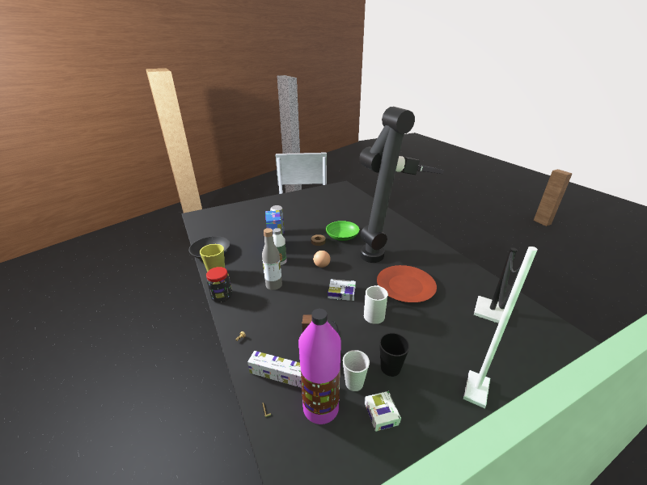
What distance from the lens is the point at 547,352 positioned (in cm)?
93.2

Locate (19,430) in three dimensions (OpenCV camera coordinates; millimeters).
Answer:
(-1511, 933, 1609)

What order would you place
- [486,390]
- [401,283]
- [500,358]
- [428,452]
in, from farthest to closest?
[401,283]
[500,358]
[486,390]
[428,452]

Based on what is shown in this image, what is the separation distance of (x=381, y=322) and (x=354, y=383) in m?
0.266

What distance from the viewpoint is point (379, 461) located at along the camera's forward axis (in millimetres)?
692

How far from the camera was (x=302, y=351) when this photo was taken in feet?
2.139

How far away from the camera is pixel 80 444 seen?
61.10 inches

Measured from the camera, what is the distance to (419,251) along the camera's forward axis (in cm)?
137.8

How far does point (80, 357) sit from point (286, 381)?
1.823 m

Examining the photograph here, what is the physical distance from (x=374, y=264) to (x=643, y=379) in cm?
96.5

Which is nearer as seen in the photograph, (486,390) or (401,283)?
(486,390)

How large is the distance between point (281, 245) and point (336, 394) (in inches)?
25.72

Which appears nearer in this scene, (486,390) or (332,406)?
(332,406)

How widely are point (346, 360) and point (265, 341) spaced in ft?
0.894

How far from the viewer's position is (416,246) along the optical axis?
1.410 meters

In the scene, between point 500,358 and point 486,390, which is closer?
point 486,390

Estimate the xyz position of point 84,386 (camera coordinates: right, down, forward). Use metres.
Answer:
(-1.335, 0.806, 1.811)

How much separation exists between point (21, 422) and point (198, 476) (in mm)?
1008

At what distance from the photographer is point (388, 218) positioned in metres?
1.635

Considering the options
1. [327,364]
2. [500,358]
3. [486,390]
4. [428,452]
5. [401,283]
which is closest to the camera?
[327,364]

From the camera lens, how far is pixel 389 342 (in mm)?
881

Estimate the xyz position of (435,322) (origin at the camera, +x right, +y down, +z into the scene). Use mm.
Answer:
(357, 254, 1034)

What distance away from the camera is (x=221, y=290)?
1.088 metres
